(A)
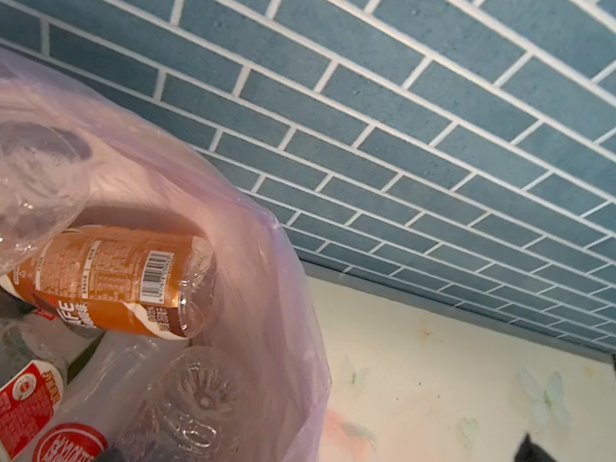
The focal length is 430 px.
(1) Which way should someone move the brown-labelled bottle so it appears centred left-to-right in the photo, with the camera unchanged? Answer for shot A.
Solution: right
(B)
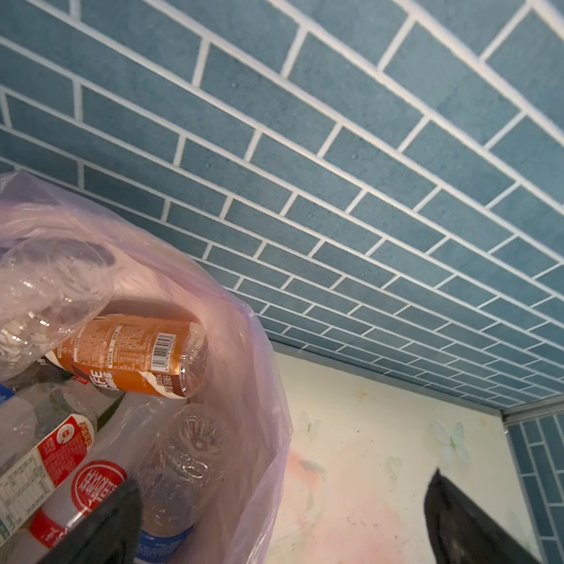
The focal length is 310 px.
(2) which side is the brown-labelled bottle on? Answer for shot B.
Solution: left
